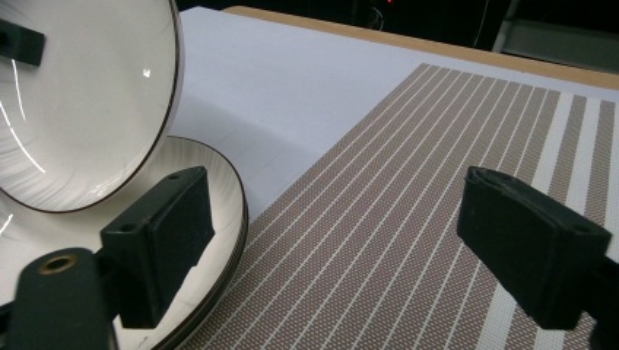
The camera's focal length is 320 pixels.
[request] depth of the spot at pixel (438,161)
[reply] 26.1 cm
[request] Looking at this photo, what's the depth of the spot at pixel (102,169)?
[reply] 20.8 cm
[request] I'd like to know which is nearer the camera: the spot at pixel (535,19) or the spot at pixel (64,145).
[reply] the spot at pixel (64,145)
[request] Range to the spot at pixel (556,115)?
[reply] 29.8 cm
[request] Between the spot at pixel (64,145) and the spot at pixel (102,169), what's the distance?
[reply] 3.8 cm
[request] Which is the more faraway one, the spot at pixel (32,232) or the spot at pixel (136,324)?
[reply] the spot at pixel (32,232)
